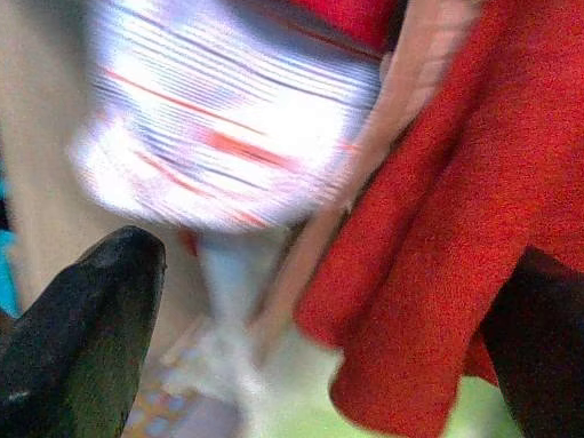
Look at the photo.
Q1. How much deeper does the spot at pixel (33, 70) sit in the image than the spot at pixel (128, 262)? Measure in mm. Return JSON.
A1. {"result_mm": 330}

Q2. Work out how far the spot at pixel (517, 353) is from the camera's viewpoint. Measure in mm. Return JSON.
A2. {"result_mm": 83}

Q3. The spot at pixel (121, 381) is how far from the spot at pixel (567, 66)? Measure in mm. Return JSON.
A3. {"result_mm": 87}

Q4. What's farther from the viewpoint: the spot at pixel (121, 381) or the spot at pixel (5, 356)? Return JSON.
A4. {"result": "spot at pixel (121, 381)"}

